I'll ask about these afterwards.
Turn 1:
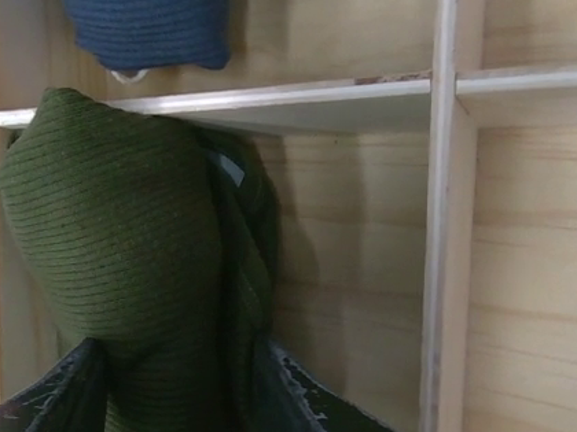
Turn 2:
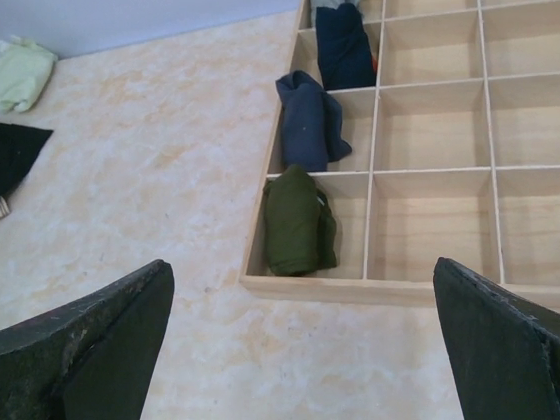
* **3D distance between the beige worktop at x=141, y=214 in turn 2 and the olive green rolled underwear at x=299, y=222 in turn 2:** 23.5 cm
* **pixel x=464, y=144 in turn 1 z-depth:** 12.2 cm
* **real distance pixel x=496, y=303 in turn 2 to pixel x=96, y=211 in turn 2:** 55.2 cm
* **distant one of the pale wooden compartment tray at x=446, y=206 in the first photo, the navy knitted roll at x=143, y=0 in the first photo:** the navy knitted roll
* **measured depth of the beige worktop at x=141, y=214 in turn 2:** 54.3 cm
